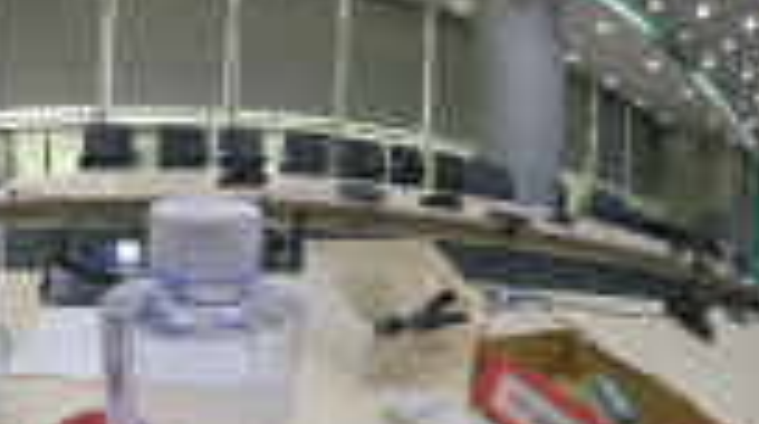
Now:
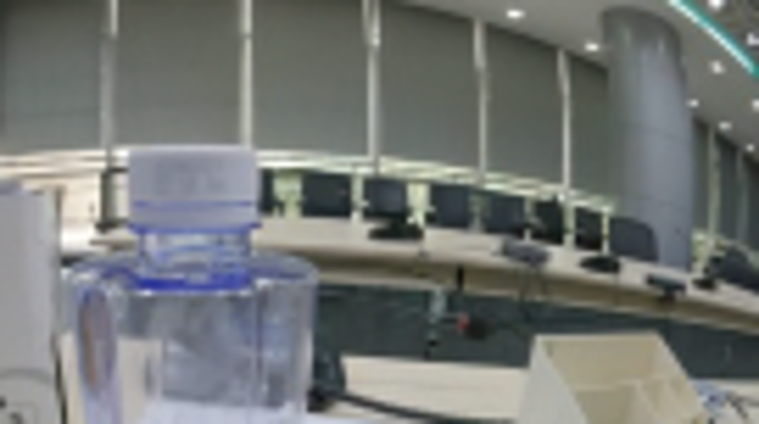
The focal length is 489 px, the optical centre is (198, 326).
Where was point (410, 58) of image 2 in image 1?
[270, 16]
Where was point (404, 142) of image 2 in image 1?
[260, 94]
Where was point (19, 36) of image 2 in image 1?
out of view
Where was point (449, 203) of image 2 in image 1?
[304, 152]
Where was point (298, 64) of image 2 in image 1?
[159, 24]
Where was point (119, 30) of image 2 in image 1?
out of view
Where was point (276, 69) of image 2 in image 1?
[137, 30]
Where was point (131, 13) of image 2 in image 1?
out of view
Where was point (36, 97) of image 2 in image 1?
out of view
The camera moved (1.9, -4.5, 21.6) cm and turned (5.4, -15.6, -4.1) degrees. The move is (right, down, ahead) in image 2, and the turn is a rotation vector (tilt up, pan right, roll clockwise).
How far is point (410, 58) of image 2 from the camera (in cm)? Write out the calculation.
In image 1: (270, 16)
Lens distortion: too large to triangulate
Estimated depth ~ 431.9 cm
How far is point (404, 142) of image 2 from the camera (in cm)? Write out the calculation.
In image 1: (260, 94)
Lens distortion: too large to triangulate
Estimated depth ~ 461.8 cm
